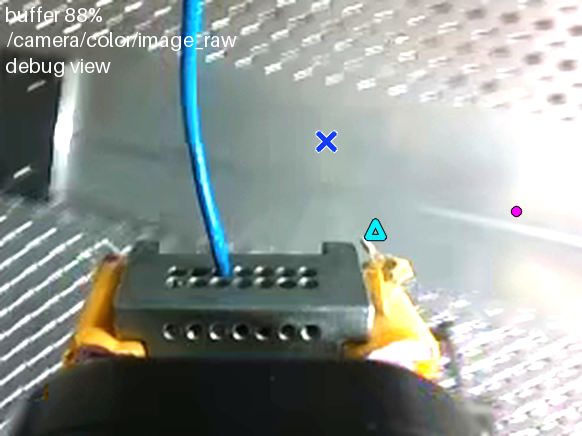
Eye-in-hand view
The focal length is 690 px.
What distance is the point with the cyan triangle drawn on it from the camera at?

47cm

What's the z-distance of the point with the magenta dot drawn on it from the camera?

46cm

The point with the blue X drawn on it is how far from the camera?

47cm

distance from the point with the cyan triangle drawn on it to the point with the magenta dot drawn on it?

9cm

